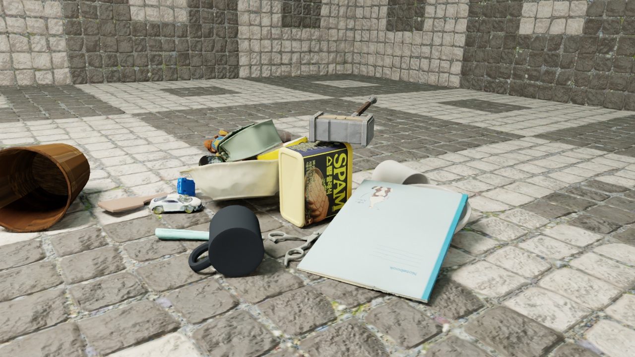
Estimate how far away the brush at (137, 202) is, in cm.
81.9
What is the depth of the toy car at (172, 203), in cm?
80.1
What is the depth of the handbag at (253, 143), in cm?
101.2
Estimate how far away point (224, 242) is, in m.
0.581
